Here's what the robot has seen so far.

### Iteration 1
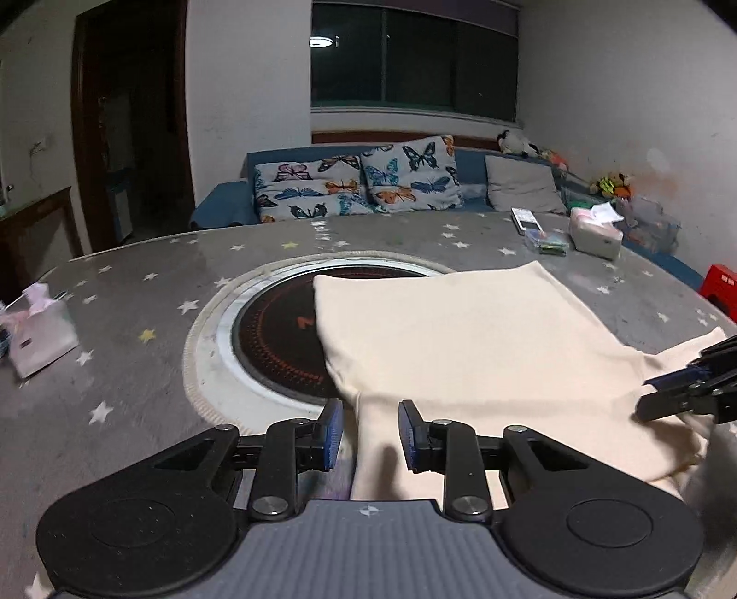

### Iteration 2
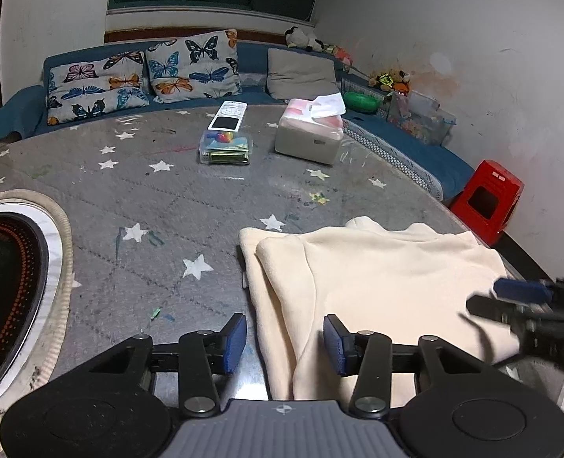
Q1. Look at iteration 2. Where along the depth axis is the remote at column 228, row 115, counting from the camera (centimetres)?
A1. Depth: 45.7 centimetres.

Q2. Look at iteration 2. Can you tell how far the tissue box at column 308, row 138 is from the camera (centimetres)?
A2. That's 38.1 centimetres.

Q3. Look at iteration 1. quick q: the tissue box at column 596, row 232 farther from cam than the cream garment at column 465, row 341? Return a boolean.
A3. True

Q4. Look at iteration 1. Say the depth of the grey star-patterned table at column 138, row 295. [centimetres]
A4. Roughly 36.1 centimetres from the viewpoint.

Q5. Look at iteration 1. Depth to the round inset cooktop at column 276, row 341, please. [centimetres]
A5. 29.4 centimetres, roughly.

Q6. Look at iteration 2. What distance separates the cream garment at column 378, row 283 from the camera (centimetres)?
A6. That's 21.3 centimetres.

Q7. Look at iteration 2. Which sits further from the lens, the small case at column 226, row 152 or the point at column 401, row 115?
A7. The point at column 401, row 115, by depth.

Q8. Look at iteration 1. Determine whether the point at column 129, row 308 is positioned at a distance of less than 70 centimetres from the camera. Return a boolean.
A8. True

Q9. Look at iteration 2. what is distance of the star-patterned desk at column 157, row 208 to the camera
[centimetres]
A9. 26.3 centimetres or so.

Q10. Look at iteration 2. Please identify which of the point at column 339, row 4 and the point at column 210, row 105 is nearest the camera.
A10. That's the point at column 210, row 105.

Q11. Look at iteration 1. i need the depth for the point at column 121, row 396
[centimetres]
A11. That's 21.7 centimetres.

